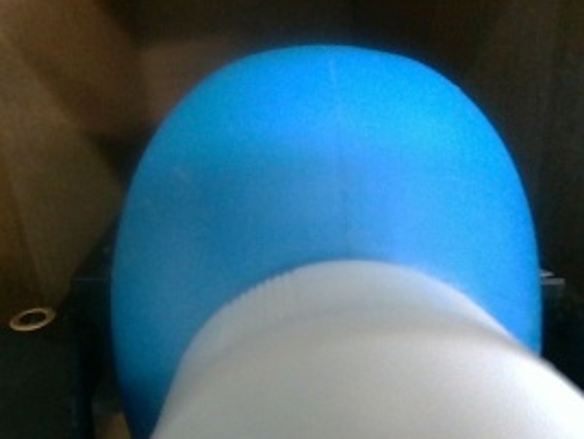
Query: Between the spot at (498, 57) and the spot at (255, 22), what's closest to the camera?
Result: spot at (498, 57)
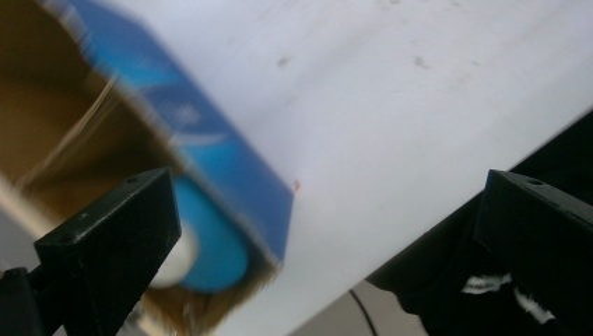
Query: Between the spot at (94, 18) and the spot at (421, 39), what's closest to the camera?
Result: spot at (94, 18)
